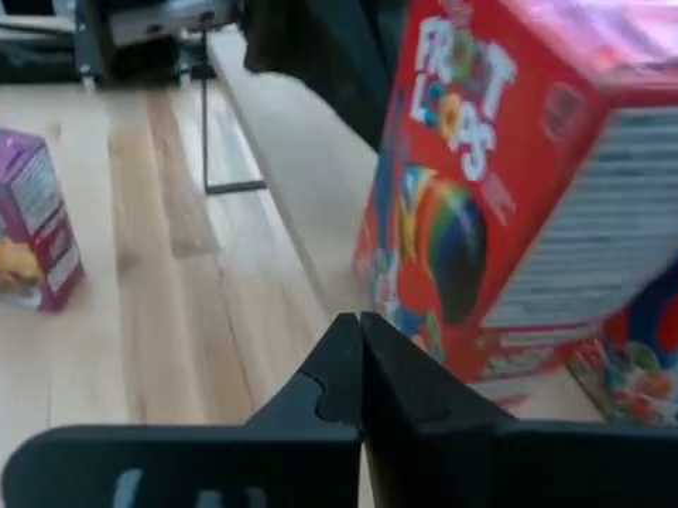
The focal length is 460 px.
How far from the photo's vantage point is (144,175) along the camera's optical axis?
0.43 metres

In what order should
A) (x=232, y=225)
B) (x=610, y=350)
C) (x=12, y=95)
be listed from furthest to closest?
1. (x=12, y=95)
2. (x=232, y=225)
3. (x=610, y=350)

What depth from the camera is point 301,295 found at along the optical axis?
1.206 ft

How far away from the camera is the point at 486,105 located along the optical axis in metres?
0.10

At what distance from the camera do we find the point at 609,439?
3.6cm

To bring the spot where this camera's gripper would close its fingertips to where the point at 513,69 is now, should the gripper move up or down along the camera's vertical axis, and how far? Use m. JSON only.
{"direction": "up", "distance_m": 0.055}

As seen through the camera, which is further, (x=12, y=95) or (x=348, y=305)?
(x=12, y=95)

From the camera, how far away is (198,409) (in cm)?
28.9

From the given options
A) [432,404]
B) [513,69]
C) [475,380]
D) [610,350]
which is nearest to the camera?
[432,404]

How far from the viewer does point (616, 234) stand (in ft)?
0.31

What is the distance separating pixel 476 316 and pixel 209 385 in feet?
0.77

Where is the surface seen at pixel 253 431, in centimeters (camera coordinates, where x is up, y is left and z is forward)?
(-1.4, 0.7, 3.6)

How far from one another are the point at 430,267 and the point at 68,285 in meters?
0.29

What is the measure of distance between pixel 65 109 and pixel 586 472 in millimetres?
573

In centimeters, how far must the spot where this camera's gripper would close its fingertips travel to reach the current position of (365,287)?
7.6

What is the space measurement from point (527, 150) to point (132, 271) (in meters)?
0.33

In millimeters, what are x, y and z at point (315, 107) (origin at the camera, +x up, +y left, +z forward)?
(89, 15, 281)

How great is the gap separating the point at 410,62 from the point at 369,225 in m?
0.06

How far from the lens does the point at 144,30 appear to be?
16.2 centimetres

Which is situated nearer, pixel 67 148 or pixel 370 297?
pixel 370 297

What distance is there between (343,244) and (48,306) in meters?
0.23

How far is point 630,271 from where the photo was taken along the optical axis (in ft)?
0.34

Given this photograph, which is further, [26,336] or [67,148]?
[67,148]

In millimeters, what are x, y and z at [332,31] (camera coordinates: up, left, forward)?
(81, 3, 167)

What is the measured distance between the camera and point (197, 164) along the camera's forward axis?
1.498 ft

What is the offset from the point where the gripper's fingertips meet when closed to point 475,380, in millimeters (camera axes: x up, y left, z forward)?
(-17, -35, 24)

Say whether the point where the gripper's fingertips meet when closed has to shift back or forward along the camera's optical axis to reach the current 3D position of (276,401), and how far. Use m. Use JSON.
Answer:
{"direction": "back", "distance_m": 0.044}
